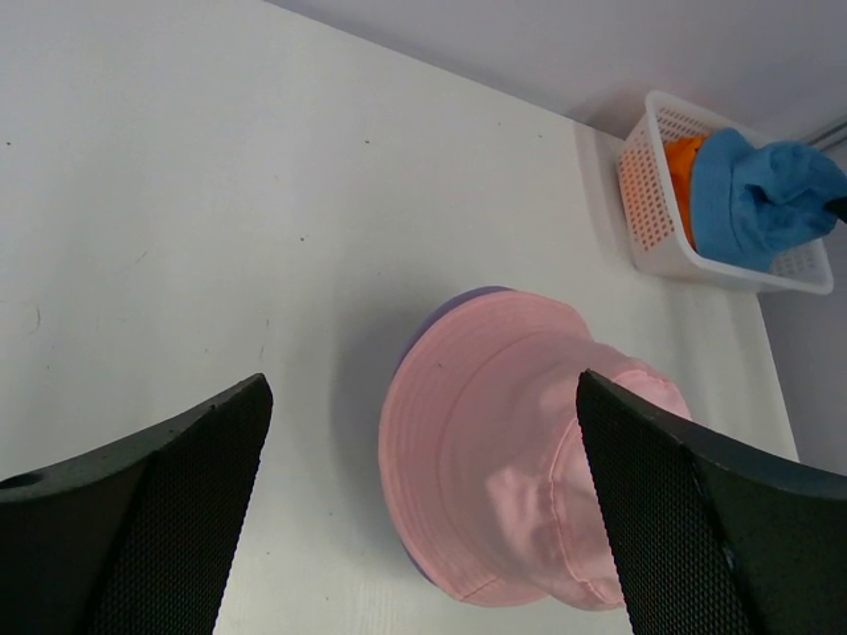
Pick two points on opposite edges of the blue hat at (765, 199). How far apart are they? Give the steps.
Actual size ≈ 17.2 cm
Endpoints: (751, 269), (777, 143)
Size in the image = sqrt((777 - 751)^2 + (269 - 143)^2) = 129 px
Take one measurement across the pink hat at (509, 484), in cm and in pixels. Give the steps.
Actual size ≈ 22.6 cm
Endpoints: (468, 601), (572, 308)
Size in the image = sqrt((572 - 468)^2 + (601 - 308)^2) = 311 px
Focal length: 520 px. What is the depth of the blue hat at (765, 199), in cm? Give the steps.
Depth = focal length * actual size / size in the image = 520 * 17.2 / 129 = 69.3 cm
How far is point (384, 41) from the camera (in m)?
0.636
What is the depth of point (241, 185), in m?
0.491
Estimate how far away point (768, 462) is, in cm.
8.3
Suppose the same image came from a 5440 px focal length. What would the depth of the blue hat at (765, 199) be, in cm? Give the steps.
Depth = focal length * actual size / size in the image = 5440 * 17.2 / 129 = 725.3 cm
